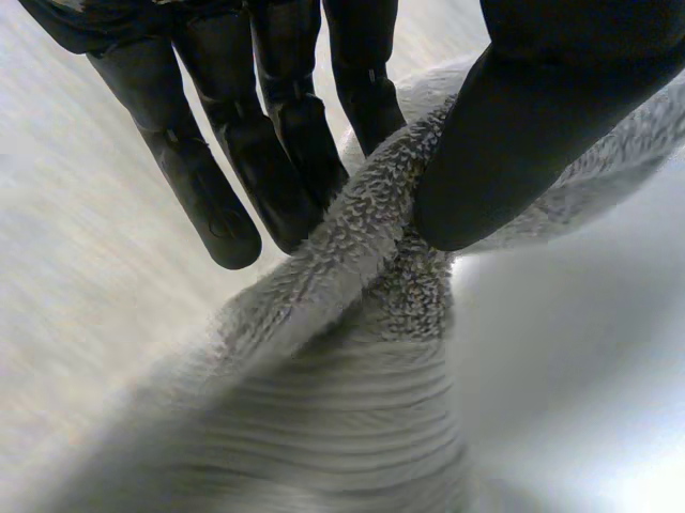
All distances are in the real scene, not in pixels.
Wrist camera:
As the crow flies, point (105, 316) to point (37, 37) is 392 mm.
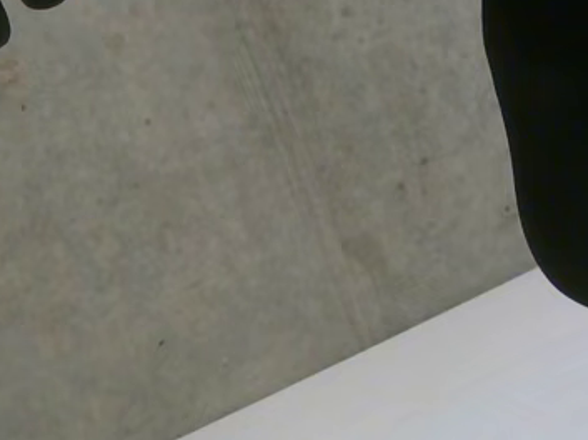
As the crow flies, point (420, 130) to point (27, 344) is 480 mm.
